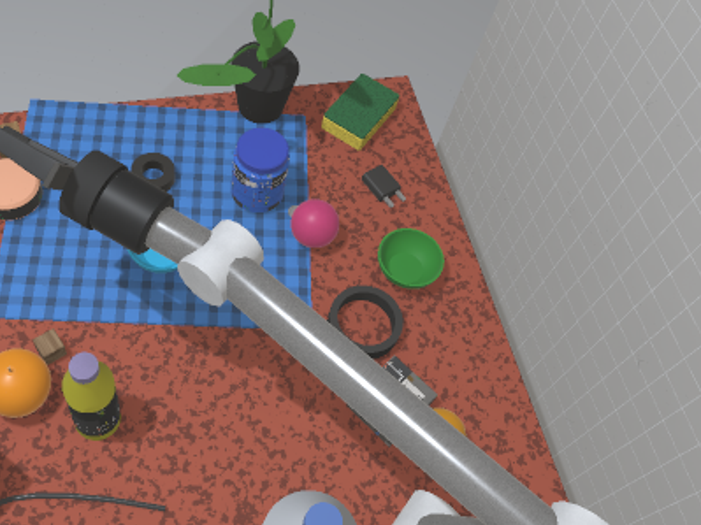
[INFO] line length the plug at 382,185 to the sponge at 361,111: 5.0 inches
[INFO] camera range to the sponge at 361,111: 48.3 inches
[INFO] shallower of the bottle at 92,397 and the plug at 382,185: the bottle
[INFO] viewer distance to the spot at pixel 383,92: 49.4 inches
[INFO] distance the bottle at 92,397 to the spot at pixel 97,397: 0.2 inches
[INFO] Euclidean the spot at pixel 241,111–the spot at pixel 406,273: 13.9 inches
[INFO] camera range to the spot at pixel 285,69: 46.0 inches
